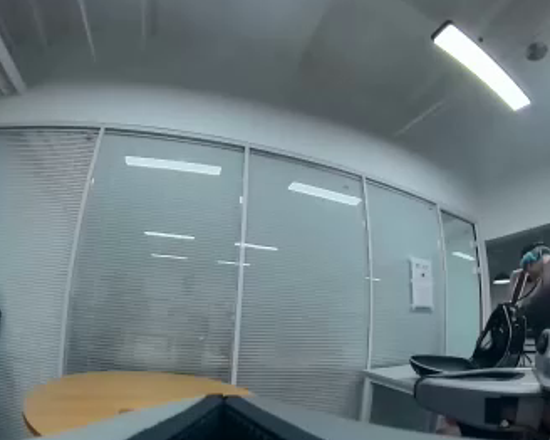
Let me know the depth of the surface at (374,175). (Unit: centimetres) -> Maybe 249.5 cm.
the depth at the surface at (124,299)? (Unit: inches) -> That's 51.8 in.
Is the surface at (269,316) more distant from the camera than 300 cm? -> No
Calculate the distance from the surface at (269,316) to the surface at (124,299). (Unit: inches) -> About 37.8 in.
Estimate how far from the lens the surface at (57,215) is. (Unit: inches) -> 51.5 in from the camera.
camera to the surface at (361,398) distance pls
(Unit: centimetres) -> That's 170.2 cm.
